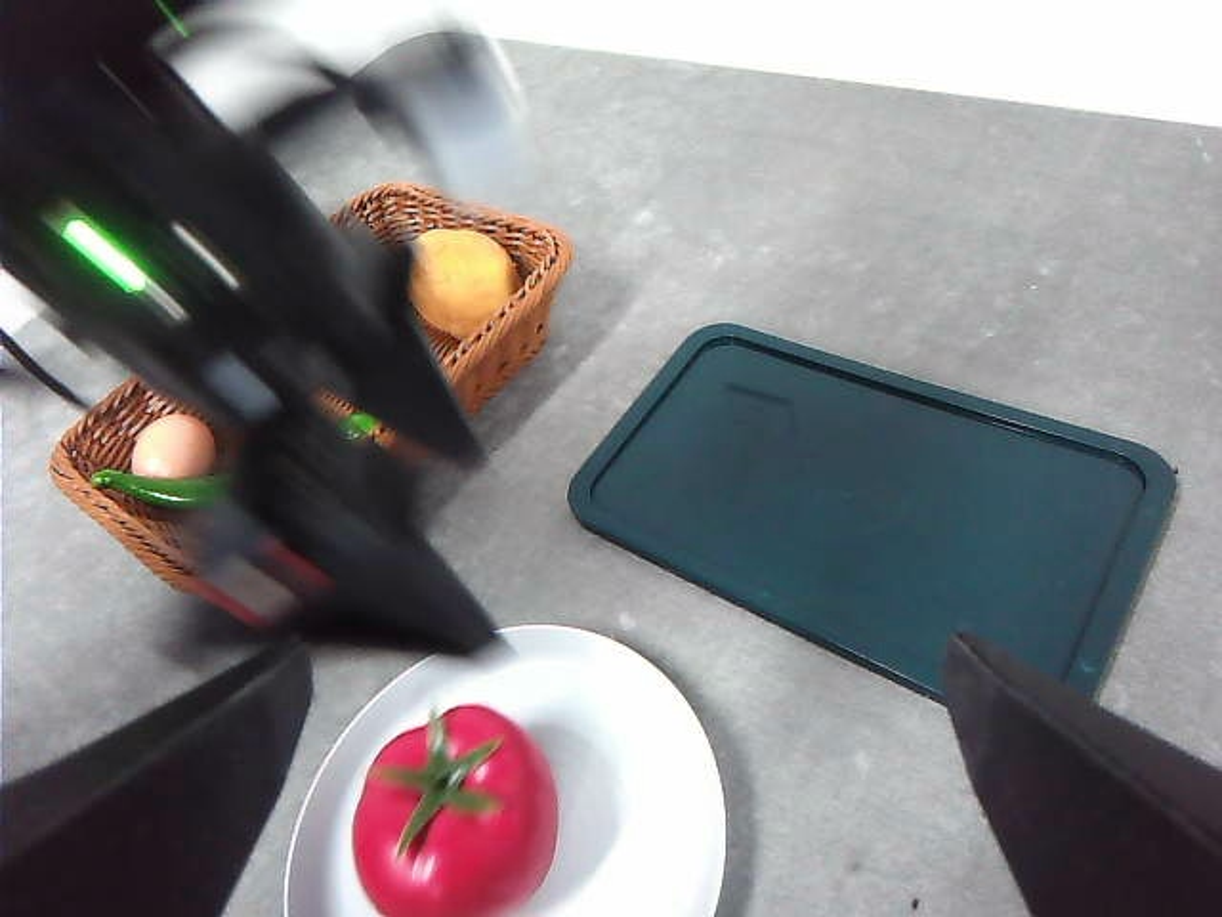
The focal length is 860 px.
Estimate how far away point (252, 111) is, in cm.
20.6
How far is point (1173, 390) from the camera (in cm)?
43.5
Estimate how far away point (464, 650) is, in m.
0.239
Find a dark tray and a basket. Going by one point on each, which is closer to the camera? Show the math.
Dark tray: at (879, 507), depth ≈ 42.5 cm
Basket: at (526, 316), depth ≈ 49.0 cm
Comparison: 42.5 < 49.0
Closer: dark tray
